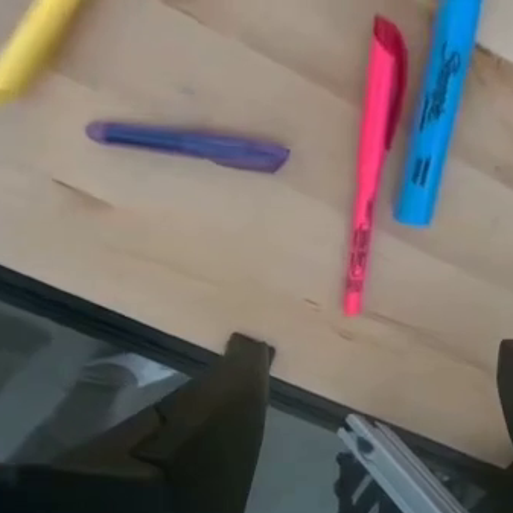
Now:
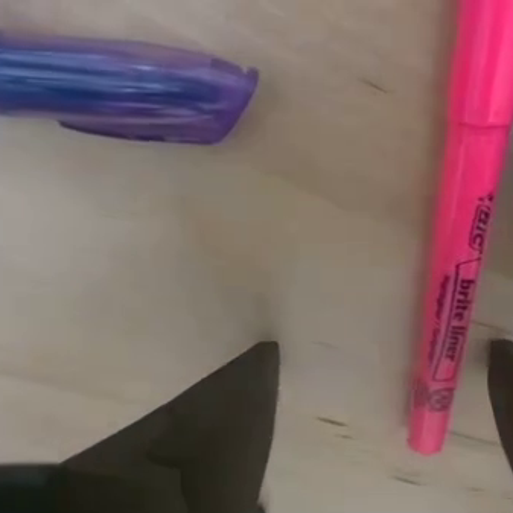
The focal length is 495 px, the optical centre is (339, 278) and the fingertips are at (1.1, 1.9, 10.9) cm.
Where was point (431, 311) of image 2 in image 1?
[351, 244]
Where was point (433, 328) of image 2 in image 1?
[351, 252]
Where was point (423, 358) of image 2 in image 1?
[349, 267]
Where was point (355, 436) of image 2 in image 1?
[321, 310]
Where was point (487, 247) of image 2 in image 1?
[373, 218]
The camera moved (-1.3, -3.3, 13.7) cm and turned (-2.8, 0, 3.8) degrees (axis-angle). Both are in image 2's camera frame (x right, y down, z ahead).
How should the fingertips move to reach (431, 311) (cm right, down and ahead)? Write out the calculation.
Match in image 1: (351, 244)
Lens distortion: small
Corrected for the turn = (351, 244) rotated by (2.8, 0, -3.8) degrees = (348, 219)
Shift in y = 219 - 311 = -92 px
Pixels from centre = 219 - 278 = -59 px
Depth = (focal length · move down - pixels from centre · move ahead) / shift = (495 · (-3.3) - (-59) · 13.7) / (-92) = (-1633.5 - (-808.3)) / (-92) = -825.2 / (-92) = 9.0 cm
Right of the camera = (x - centre x) · depth / focal length = (431 - 339) · 9.0 / 495 = 1.7 cm
Down from the camera = (y - centre y) · depth / focal length = (311 - 278) · 9.0 / 495 = 0.6 cm
From the fingertips = (right, down, depth) - fingertips = (1.7, 0.6, 9.0) - (1.1, 1.9, 10.9) = (0.6, -1.3, -1.9) cm
Between the fingers? no
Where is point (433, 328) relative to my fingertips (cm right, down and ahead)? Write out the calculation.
Match in image 1: (351, 252)
Lens distortion: small
Corrected for the turn = (351, 252) rotated by (2.8, 0, -3.8) degrees = (348, 227)
Shift in y = 227 - 328 = -101 px
Pixels from centre = 227 - 278 = -51 px
Depth = (focal length · move down - pixels from centre · move ahead) / shift = (495 · (-3.3) - (-51) · 13.7) / (-101) = (-1633.5 - (-698.7)) / (-101) = -934.8 / (-101) = 9.3 cm
Right of the camera = (x - centre x) · depth / focal length = (433 - 339) · 9.3 / 495 = 1.8 cm
Down from the camera = (y - centre y) · depth / focal length = (328 - 278) · 9.3 / 495 = 0.9 cm
From the fingertips = (right, down, depth) - fingertips = (1.8, 0.9, 9.3) - (1.1, 1.9, 10.9) = (0.7, -1.0, -1.6) cm
Between the fingers? maybe
